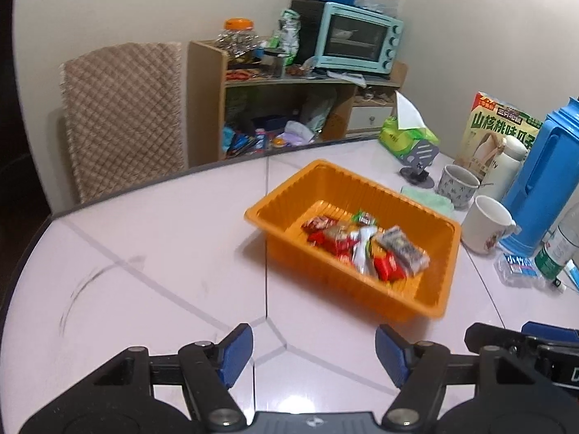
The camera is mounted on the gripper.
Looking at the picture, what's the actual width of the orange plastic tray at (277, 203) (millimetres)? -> 278 mm
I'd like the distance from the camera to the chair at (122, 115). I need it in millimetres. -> 817 mm
